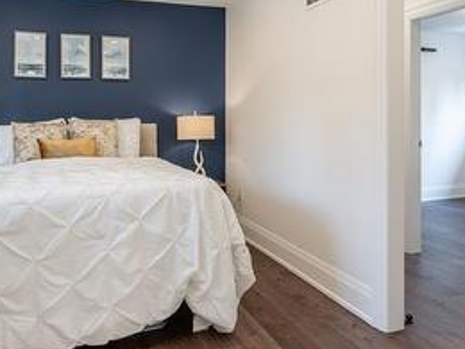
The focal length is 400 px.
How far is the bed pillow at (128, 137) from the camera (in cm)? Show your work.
Endpoints: (127, 118), (130, 157)
Real span ≈ 38.9 cm
Span in the image = √((130 - 127)² + (157 - 118)²) = 39 px
Distance = focal length × real span / span in the image = 400 × 38.9 / 39 = 399.0 cm
